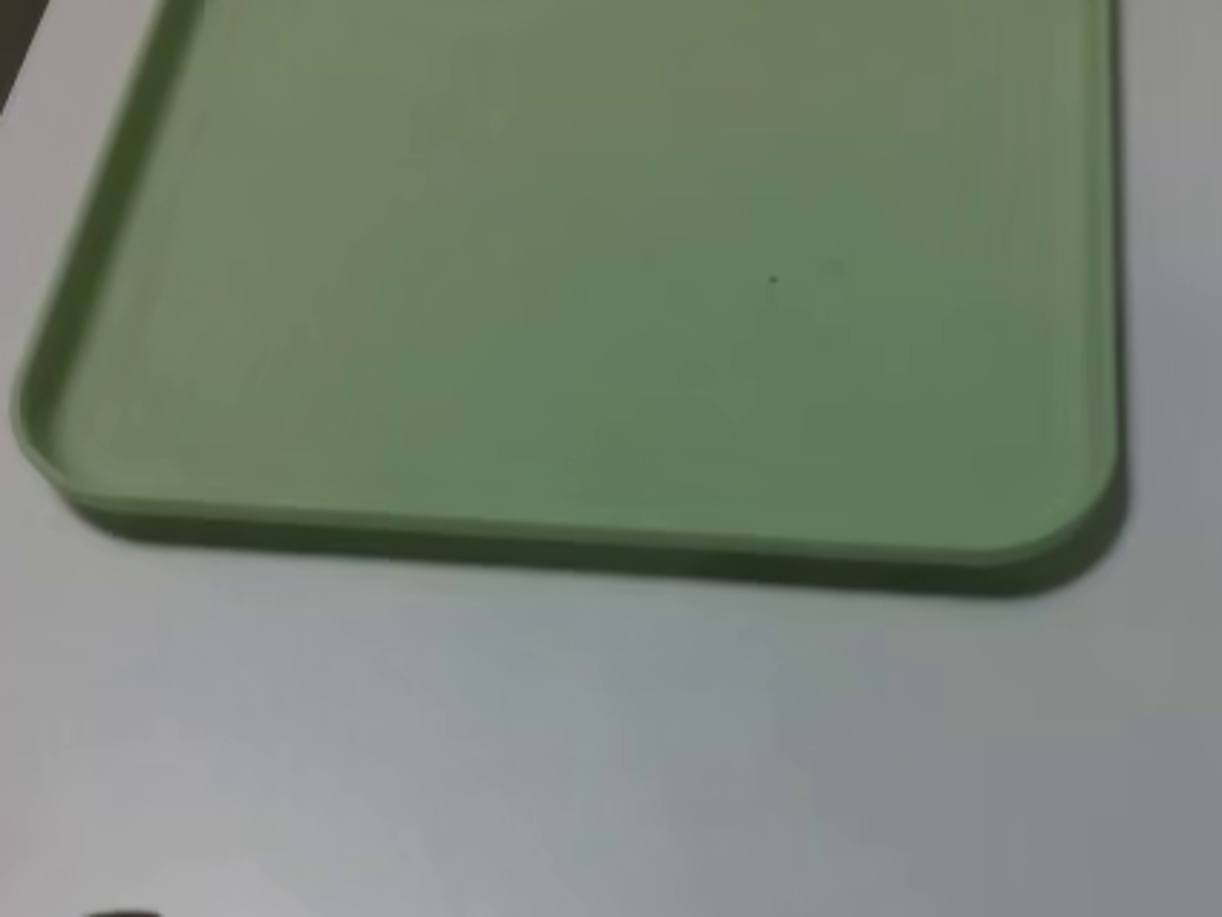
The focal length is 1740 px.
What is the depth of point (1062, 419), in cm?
38.0
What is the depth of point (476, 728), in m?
0.349
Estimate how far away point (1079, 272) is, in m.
0.400
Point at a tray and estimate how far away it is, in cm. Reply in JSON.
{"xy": [615, 209], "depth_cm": 40.9}
